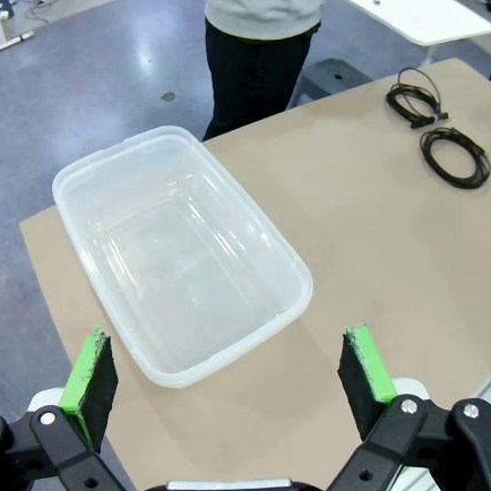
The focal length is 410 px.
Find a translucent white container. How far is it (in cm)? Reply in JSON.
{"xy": [198, 280], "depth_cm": 56.2}
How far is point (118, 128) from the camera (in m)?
2.029
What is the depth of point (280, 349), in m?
0.515
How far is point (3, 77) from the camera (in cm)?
232.0
